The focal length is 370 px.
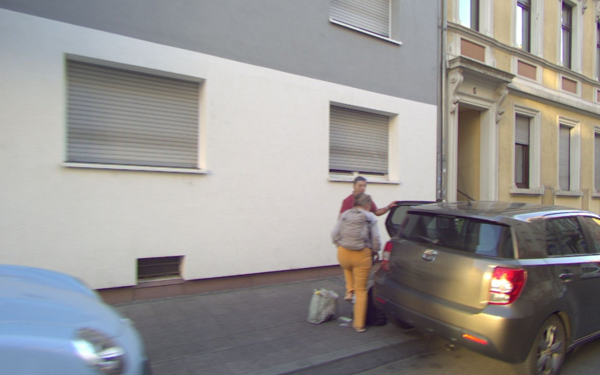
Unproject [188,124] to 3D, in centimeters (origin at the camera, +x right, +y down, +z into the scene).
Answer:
(-169, -92, 560)

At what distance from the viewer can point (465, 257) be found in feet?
10.6

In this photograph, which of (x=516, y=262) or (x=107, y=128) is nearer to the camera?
(x=516, y=262)

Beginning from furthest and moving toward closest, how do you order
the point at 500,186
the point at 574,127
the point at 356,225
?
1. the point at 574,127
2. the point at 500,186
3. the point at 356,225

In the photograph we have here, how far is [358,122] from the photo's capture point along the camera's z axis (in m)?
7.42

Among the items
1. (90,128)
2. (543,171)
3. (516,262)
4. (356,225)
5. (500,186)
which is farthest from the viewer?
(543,171)

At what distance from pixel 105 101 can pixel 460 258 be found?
15.5 ft

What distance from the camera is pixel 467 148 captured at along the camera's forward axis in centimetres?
993

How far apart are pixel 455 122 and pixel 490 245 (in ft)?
19.6

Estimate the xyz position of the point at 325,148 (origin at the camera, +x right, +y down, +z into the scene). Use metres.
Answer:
(0.45, -0.66, 6.60)

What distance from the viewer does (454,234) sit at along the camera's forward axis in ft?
13.1

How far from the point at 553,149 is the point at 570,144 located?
1.30 metres

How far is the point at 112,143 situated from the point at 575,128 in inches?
538

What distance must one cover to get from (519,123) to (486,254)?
920 centimetres

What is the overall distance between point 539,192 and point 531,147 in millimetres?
1319

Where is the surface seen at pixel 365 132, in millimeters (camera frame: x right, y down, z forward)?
(1328, -1068, 7470)

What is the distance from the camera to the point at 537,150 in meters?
10.8

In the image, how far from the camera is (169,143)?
544 cm

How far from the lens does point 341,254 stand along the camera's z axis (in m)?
4.23

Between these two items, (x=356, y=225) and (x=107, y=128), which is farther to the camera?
(x=107, y=128)

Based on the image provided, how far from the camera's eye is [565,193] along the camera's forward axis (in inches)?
459

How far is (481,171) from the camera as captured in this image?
373 inches

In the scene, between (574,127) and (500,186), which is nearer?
(500,186)
